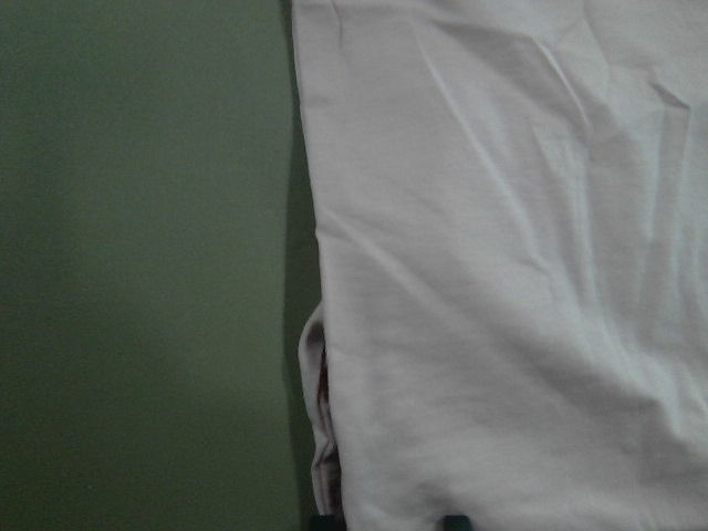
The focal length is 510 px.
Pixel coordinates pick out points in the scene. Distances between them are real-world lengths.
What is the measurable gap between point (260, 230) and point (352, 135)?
45mm

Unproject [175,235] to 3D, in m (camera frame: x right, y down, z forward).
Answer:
(-0.057, -0.011, 0.165)

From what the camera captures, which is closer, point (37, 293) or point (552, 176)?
point (37, 293)

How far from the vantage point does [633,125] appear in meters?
0.186

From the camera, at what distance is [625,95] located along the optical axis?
187 mm

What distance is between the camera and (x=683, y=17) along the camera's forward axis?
0.635 feet

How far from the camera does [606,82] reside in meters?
0.187

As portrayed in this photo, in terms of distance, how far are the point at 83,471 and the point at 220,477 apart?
40 mm

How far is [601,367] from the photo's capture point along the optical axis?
0.565 ft

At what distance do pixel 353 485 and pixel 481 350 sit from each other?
5.9 centimetres

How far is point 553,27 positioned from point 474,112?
1.80 inches

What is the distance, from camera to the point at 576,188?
182mm

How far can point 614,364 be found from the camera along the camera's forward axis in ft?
0.571

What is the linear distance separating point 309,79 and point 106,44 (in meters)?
0.067

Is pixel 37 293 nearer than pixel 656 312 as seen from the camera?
Yes

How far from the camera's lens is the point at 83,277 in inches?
6.31

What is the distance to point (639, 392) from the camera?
0.173 m

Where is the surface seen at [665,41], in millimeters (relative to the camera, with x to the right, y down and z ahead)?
(117, -85, 192)

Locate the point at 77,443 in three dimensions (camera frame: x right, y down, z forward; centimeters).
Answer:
(-8.3, 5.2, 15.4)

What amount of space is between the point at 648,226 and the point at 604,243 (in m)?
0.018
